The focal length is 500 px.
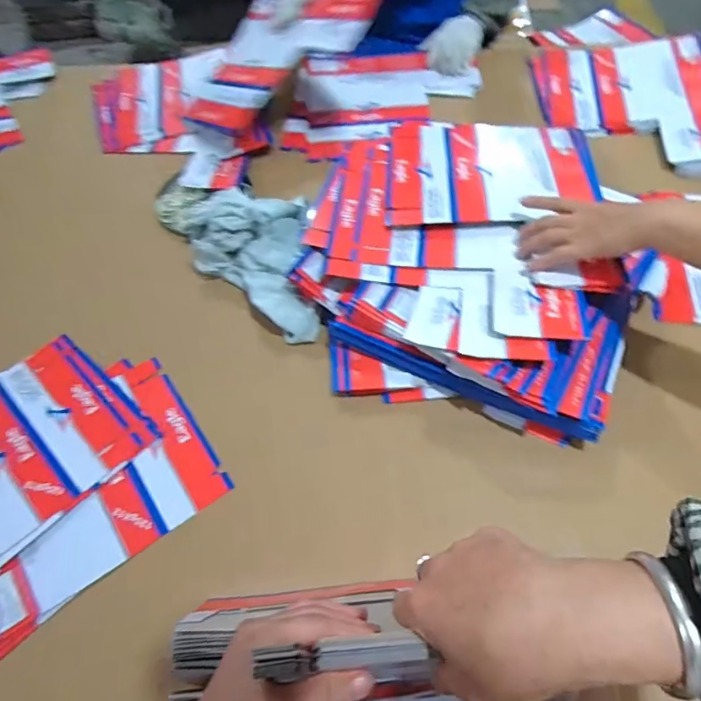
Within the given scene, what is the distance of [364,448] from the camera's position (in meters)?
0.67

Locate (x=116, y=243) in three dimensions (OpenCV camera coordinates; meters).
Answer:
(-0.588, -0.269, 1.265)

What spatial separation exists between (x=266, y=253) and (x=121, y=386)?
0.28 meters

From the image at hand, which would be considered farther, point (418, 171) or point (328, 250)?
point (418, 171)

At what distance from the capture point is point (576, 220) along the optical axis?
58.1 centimetres

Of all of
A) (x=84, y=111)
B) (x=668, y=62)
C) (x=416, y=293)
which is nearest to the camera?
(x=416, y=293)

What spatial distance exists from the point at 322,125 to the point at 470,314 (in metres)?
0.57

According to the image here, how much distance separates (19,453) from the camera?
638 millimetres

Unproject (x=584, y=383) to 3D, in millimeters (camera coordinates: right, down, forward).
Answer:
(277, 39, 596)

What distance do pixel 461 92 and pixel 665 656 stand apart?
3.446 feet

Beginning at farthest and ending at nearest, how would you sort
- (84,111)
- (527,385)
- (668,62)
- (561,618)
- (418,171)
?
(84,111) → (668,62) → (418,171) → (527,385) → (561,618)

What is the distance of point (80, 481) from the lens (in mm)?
622

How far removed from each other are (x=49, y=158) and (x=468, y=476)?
1.09 meters

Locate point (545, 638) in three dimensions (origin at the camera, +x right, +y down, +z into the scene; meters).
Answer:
(0.081, 0.119, 0.208)

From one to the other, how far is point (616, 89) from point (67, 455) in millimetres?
1138

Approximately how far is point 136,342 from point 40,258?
1.012ft

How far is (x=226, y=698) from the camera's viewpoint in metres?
0.29

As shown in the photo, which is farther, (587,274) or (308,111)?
(308,111)

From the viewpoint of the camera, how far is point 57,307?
109.4 cm

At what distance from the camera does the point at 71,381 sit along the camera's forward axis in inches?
28.52

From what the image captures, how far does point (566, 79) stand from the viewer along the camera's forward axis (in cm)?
101.5

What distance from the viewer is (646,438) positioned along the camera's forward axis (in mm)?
635

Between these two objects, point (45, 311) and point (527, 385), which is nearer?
point (527, 385)
